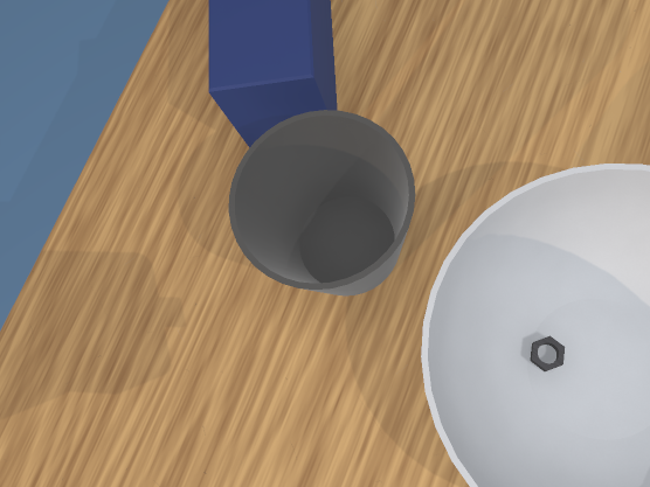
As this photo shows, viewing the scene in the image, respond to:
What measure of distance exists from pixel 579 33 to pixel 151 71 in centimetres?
28.2

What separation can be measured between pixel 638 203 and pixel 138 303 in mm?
291

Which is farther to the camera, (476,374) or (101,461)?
(101,461)

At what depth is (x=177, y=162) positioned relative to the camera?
1.414 feet

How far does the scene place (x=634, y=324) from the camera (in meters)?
0.349

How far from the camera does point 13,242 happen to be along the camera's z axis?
119.8cm

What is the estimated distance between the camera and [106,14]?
4.253 ft

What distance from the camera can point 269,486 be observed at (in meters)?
0.366

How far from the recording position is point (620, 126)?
382 mm

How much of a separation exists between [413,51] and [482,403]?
0.223 metres

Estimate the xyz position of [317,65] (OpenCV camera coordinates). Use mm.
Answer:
(-4, -96, 353)

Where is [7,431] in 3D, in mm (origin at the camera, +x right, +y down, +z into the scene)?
(-192, 114, 404)

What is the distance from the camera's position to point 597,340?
1.148 feet

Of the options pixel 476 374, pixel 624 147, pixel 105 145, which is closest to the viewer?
pixel 476 374

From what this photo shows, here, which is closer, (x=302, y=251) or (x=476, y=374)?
(x=476, y=374)

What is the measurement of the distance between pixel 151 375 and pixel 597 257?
0.867 ft

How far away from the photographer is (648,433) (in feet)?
1.093

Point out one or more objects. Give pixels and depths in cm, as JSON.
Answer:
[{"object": "block", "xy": [269, 39], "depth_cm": 34.7}, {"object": "nut", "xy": [555, 346], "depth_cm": 34.5}, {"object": "cup", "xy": [323, 202], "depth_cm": 39.9}, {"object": "bowl", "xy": [616, 329], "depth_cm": 35.0}]
